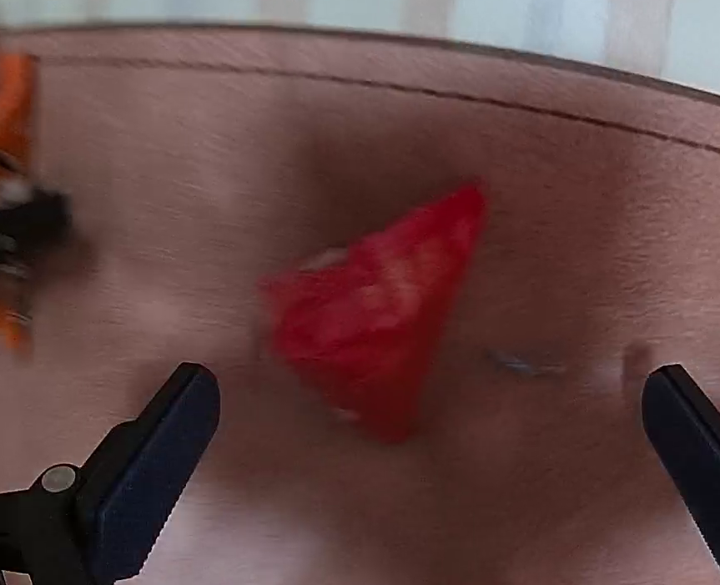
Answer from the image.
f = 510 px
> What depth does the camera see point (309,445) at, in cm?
Approximately 13.4 centimetres.
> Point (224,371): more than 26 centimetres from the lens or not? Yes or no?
No.
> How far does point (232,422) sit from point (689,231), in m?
The distance is about 0.125 metres.
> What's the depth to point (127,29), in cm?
Looks like 11.2 centimetres.
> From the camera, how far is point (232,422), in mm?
It's about 141 millimetres away.
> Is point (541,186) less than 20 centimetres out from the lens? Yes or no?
Yes.
